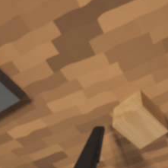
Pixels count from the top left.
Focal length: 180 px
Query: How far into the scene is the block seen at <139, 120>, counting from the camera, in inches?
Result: 5.0 in
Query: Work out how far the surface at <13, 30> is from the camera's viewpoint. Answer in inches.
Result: 5.5 in
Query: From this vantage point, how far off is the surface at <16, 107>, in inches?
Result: 6.8 in
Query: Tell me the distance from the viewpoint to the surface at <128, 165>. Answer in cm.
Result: 18.7 cm
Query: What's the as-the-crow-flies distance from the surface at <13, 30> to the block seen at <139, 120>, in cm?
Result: 10.4 cm
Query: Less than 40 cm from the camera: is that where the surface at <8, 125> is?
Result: yes
